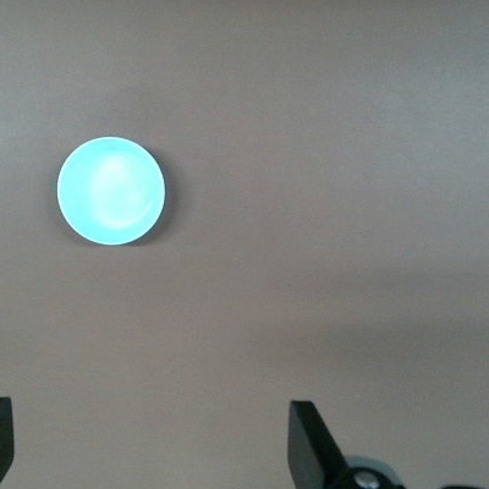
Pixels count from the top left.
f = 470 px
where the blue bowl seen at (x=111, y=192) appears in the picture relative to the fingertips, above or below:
above
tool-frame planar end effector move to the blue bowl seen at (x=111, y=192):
left 0.07 m; up 0.07 m
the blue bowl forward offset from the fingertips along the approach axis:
0.41 m
